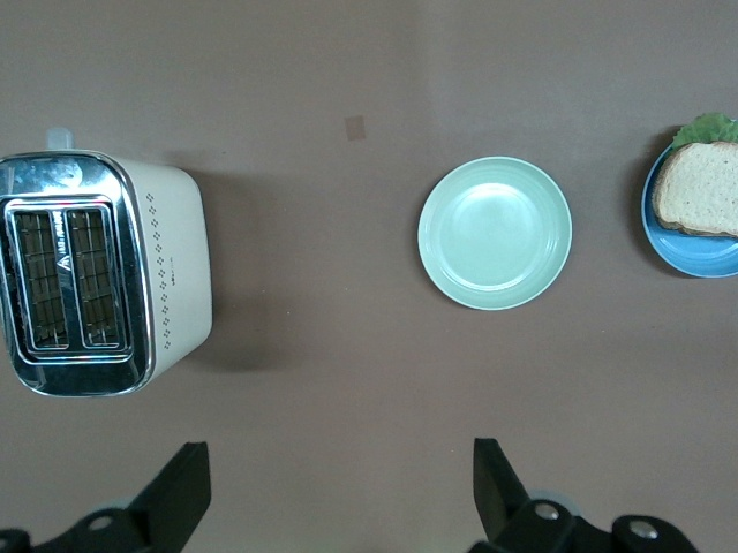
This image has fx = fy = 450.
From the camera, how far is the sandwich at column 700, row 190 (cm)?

55.3 cm

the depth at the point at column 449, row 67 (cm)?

57.0 cm

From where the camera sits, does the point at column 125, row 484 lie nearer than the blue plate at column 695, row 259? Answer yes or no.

No

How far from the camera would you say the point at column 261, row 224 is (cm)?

60.8 cm

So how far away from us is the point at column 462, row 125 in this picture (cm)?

58.1 cm

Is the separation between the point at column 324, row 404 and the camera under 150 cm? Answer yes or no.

Yes

